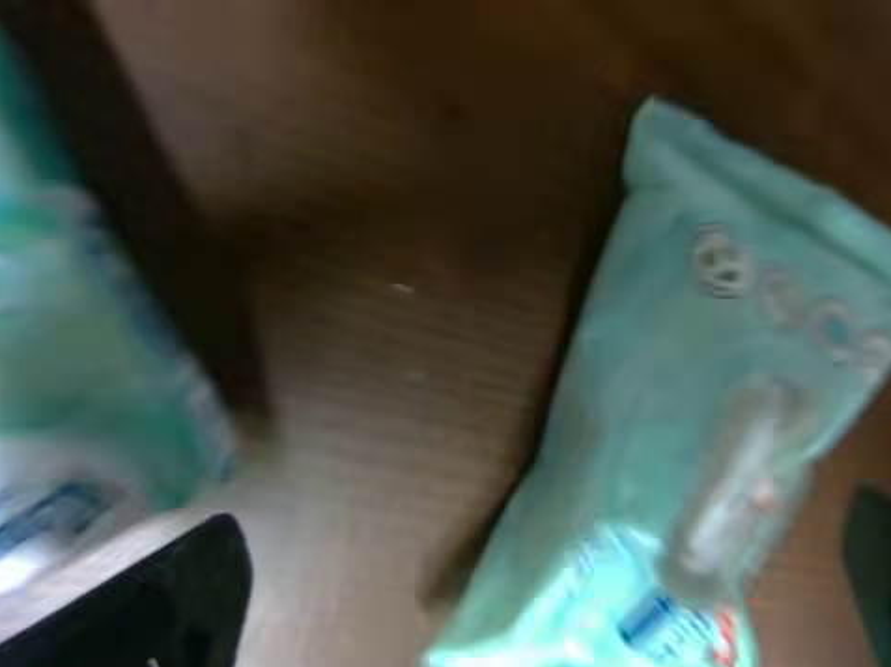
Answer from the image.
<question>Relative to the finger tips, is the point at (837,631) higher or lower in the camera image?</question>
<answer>lower</answer>
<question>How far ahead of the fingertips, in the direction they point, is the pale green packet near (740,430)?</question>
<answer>28mm</answer>
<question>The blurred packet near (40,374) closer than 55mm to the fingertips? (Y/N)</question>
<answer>N</answer>
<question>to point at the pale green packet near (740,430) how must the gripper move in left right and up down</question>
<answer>right: 41mm; up: 5mm</answer>
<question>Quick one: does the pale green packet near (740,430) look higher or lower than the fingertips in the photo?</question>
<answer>higher</answer>
